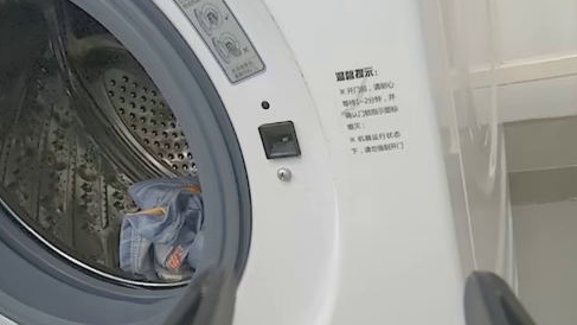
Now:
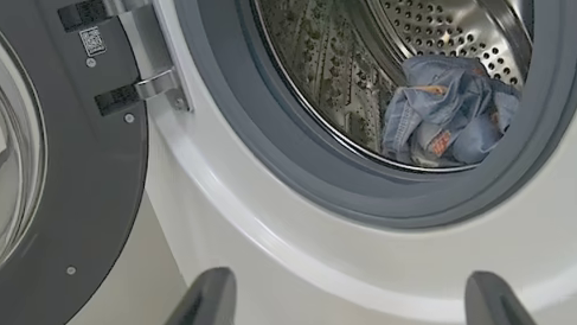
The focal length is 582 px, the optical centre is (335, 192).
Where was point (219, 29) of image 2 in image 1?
out of view
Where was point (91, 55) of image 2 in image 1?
out of view
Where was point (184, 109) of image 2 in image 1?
out of view
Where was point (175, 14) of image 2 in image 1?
out of view
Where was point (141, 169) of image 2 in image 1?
out of view
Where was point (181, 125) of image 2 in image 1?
out of view
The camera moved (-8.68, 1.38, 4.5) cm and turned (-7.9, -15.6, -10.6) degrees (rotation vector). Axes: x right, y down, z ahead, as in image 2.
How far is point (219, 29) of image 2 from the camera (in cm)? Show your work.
Same point in image 1: out of view, so can't triangulate
Estimated depth ≈ 47.5 cm
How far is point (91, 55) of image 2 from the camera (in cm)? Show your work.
Same point in image 1: out of view, so can't triangulate
Estimated depth ≈ 45.7 cm
